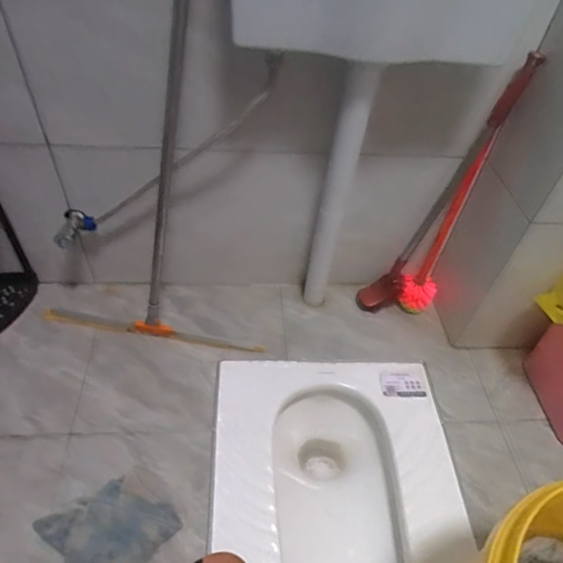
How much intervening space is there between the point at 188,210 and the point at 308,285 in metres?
0.322

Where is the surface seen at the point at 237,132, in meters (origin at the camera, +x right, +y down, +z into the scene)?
(-0.072, -0.243, 0.729)

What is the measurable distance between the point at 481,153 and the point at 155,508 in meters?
0.805

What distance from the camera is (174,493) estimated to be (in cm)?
73.6

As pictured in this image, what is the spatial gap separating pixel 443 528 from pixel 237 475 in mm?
352

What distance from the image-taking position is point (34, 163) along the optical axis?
785 millimetres

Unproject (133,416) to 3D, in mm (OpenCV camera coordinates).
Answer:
(-272, 249, 809)

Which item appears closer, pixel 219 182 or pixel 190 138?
pixel 190 138

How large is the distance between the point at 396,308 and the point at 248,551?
0.577 metres

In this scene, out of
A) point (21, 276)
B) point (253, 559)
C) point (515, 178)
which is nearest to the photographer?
point (253, 559)

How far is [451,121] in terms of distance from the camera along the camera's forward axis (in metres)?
0.747

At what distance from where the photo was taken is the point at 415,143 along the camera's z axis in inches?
30.14

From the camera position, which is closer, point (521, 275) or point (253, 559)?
point (253, 559)

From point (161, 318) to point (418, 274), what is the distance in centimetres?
56.6

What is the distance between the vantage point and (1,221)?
82.8 centimetres

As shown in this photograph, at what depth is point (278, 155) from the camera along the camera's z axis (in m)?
0.817

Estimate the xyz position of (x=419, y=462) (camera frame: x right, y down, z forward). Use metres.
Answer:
(0.247, 0.324, 0.793)

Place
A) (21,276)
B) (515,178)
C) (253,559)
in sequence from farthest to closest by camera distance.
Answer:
(21,276), (515,178), (253,559)

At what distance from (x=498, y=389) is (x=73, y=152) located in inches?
36.08

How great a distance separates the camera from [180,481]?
2.455 feet

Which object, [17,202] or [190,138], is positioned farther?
[17,202]

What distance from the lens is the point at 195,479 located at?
75.3cm

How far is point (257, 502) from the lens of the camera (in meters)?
0.744
